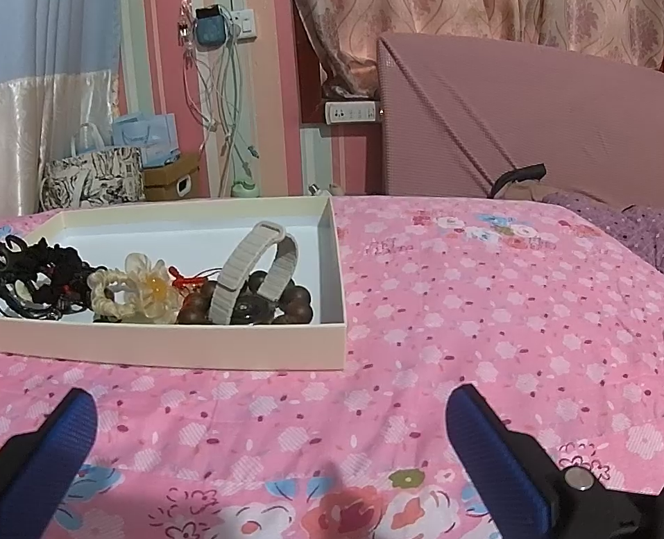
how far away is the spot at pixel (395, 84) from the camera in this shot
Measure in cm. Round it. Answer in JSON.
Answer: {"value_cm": 102}
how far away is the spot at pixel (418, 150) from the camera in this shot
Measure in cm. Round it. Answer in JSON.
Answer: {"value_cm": 106}
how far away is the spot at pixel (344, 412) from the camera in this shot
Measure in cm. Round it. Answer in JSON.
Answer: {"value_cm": 23}
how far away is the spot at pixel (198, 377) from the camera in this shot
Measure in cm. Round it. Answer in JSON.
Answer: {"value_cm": 24}
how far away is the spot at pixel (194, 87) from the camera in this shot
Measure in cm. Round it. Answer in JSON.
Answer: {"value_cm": 111}
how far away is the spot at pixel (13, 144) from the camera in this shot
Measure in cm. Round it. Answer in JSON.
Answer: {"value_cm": 62}
